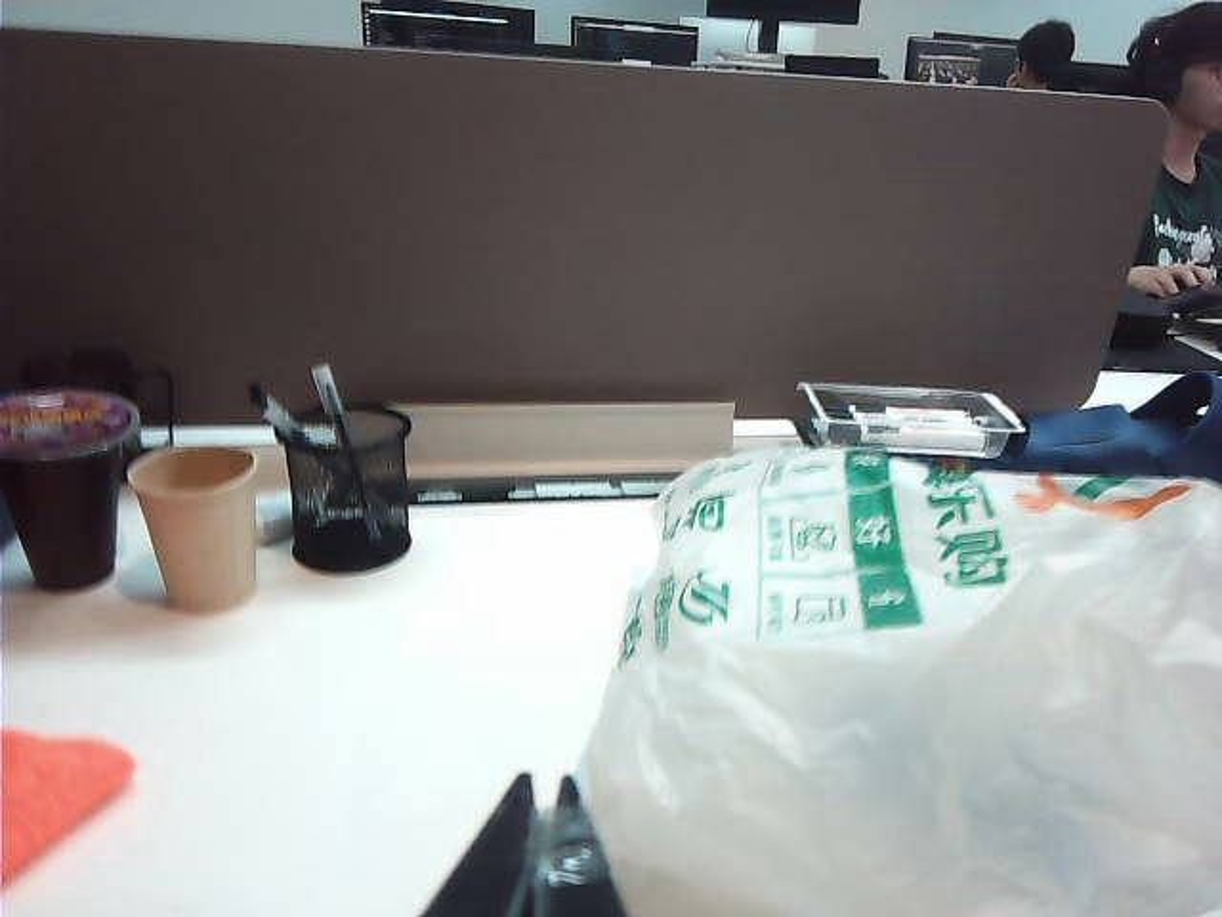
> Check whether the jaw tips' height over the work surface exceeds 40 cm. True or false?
false
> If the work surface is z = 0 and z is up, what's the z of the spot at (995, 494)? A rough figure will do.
about 17 cm
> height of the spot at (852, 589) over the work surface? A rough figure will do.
about 14 cm
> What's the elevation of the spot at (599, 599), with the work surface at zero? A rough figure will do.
about 0 cm
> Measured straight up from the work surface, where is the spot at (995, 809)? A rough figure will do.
about 9 cm
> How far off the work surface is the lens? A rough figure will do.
about 33 cm
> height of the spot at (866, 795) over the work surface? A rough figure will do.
about 10 cm
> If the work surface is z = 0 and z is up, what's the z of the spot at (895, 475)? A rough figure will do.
about 16 cm
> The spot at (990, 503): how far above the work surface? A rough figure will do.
about 17 cm
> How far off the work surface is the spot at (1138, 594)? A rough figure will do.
about 16 cm
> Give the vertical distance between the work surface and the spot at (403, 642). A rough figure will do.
about 0 cm
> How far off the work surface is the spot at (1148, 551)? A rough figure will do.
about 17 cm
